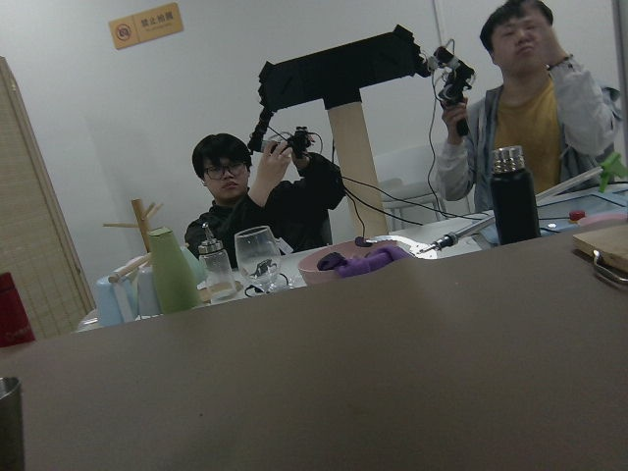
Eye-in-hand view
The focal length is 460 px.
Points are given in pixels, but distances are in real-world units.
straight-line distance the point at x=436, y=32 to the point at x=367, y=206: 1.56 m
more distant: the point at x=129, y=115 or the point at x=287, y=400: The point at x=129, y=115
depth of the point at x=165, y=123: 2.60 m
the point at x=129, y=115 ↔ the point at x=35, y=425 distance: 2.43 m
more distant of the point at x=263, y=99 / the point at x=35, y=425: The point at x=263, y=99
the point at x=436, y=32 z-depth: 2.38 m
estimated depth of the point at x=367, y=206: 1.26 m
